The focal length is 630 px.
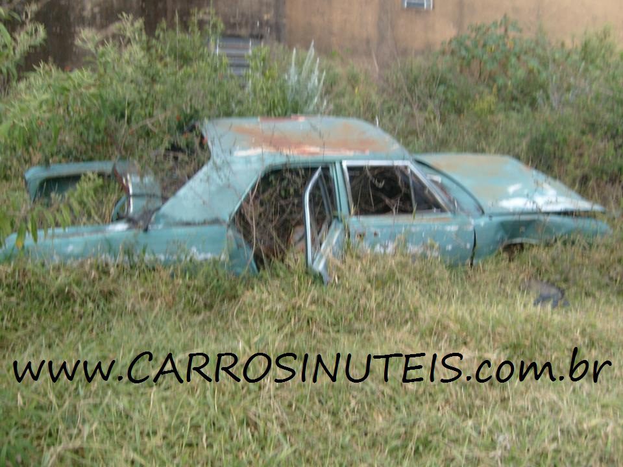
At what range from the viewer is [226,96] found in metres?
6.10

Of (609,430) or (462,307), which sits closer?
(609,430)

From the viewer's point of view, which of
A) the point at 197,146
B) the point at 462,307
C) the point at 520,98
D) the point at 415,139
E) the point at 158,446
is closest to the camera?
the point at 158,446

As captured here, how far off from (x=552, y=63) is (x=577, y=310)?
573cm

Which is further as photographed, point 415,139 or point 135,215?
point 415,139

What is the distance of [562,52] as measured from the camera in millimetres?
8883

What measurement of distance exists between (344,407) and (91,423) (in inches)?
43.9

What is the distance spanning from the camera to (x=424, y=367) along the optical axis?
10.5ft

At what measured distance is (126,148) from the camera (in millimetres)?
4930

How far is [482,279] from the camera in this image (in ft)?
13.6

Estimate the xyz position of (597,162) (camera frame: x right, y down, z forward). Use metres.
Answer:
(2.85, -0.71, 6.32)

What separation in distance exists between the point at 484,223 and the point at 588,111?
3208mm

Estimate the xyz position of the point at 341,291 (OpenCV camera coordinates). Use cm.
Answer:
(18, 34, 373)

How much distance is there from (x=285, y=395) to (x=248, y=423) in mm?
232

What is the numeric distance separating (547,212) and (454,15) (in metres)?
6.19

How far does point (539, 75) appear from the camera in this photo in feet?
28.0

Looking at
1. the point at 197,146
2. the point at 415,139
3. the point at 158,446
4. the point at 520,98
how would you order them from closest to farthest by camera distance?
the point at 158,446 → the point at 197,146 → the point at 415,139 → the point at 520,98

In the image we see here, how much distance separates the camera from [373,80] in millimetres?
8883

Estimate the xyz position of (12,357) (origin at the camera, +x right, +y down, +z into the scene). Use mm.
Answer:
(-1508, 623, 3195)

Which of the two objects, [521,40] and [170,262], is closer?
[170,262]

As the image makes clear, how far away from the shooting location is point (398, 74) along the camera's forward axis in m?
8.52

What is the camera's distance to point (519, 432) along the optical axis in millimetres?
2777

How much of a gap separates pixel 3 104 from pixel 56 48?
493cm
